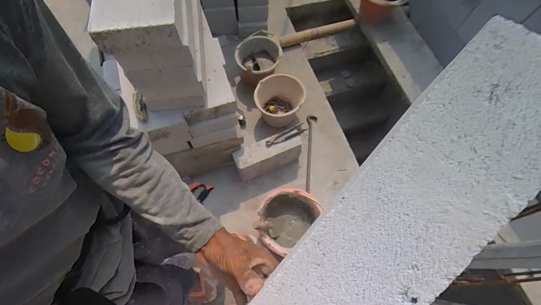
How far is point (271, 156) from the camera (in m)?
1.29
